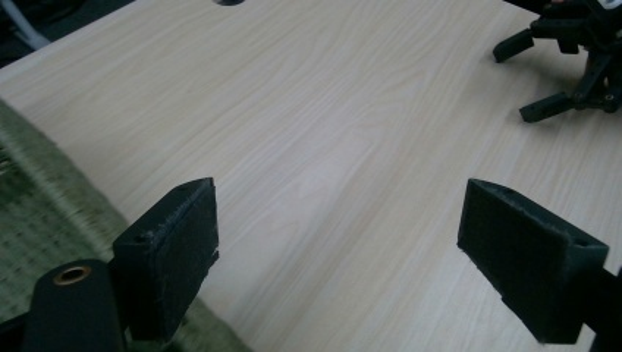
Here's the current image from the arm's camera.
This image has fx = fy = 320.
(1) closest to cam between point (x=377, y=147) and point (x=160, y=310)? Tell me briefly.
Solution: Looks like point (x=160, y=310).
(2) I need to know which of point (x=316, y=71) and point (x=225, y=273) is farther from the camera. Answer in a sentence.
Solution: It's point (x=316, y=71).
(3) What distance separates point (x=261, y=310) from the camera? [centimetres] Tell me briefly.
Solution: About 23.1 cm from the camera.
(4) What distance is point (x=373, y=301) from the camera at? [centimetres] Answer in a sentence.
Solution: Its depth is about 23.8 cm.
(5) How much distance separates the camera from point (x=238, y=310)? [centimetres] Answer in a sentence.
Solution: I'd say 23.1 cm.
